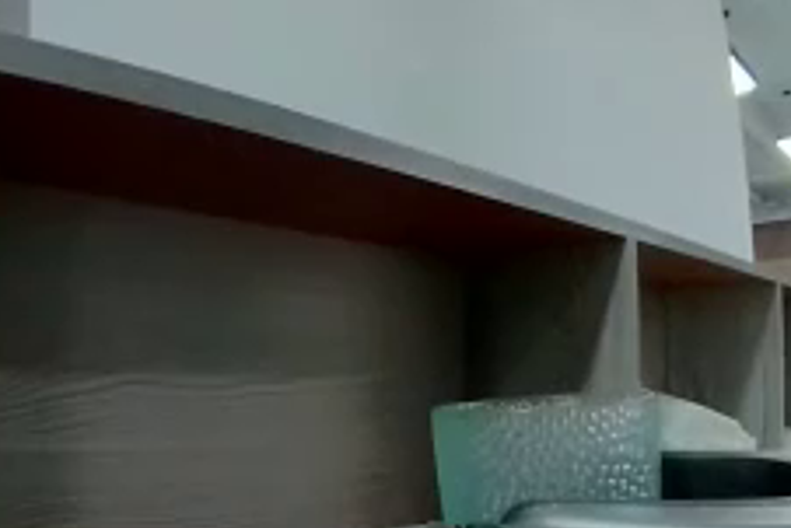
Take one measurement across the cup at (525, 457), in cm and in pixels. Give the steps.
Physical size: about 7.6 cm
Edges: (435, 467), (661, 444)
Size in the image = sqrt((661 - 435)^2 + (467 - 444)^2) = 227 px
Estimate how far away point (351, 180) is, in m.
0.200
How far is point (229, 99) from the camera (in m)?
0.150
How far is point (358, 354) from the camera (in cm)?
32.3
